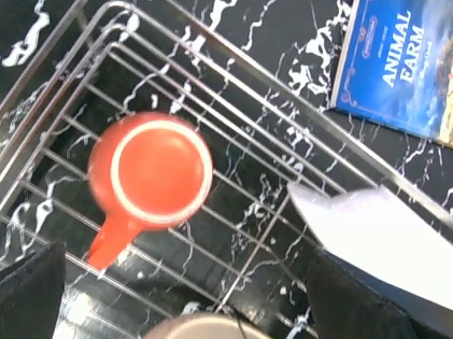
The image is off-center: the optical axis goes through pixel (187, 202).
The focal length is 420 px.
Q1. To reach the orange mug, what x, y, z offset in cm should be added to the fingertip position? Axes are the camera's: x right, y up, z backward.
A1. -1.8, 3.7, -8.7

